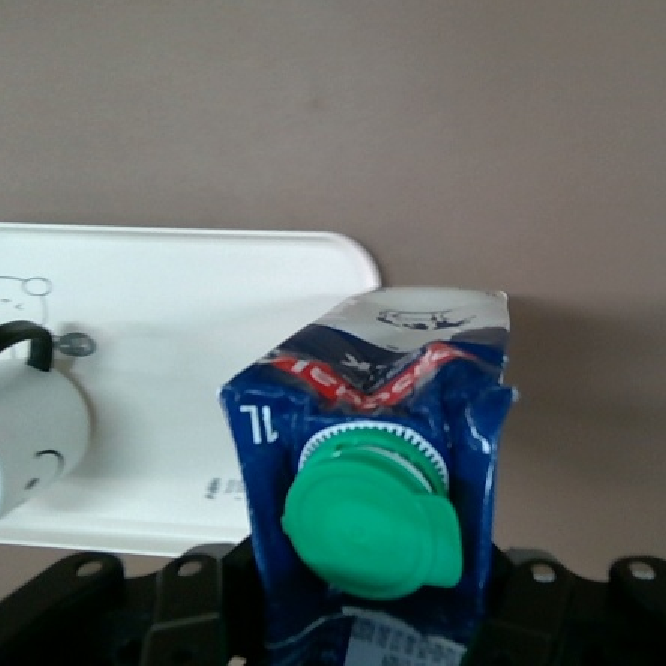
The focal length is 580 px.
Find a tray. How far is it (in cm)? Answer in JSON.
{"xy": [179, 306], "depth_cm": 37.0}
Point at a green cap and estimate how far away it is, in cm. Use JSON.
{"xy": [369, 519], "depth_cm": 9.7}
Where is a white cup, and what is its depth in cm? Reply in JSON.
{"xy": [9, 437], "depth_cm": 31.6}
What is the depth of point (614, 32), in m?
0.327
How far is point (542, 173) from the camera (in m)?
0.342
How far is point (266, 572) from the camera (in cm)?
10.9
